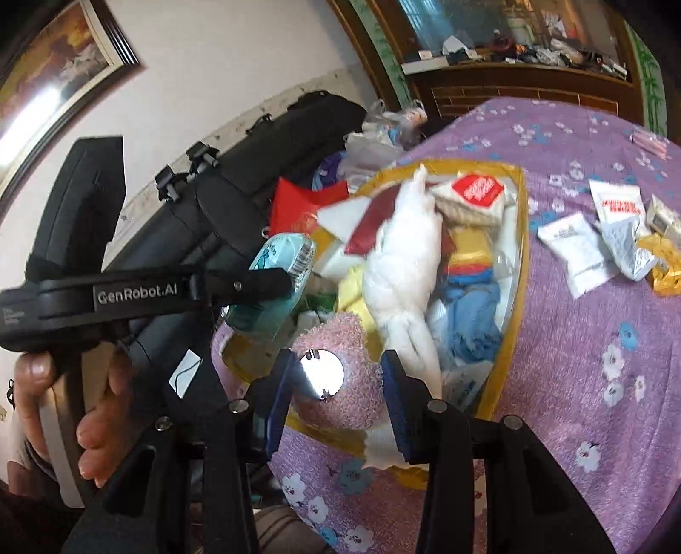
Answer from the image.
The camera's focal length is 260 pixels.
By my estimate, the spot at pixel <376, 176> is 31.0cm from the camera.
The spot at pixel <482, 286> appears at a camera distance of 15.6cm.
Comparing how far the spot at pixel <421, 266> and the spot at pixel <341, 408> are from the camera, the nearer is the spot at pixel <341, 408>.
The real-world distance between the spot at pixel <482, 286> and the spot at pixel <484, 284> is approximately 0.2cm.
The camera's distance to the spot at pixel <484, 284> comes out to 15.7cm.
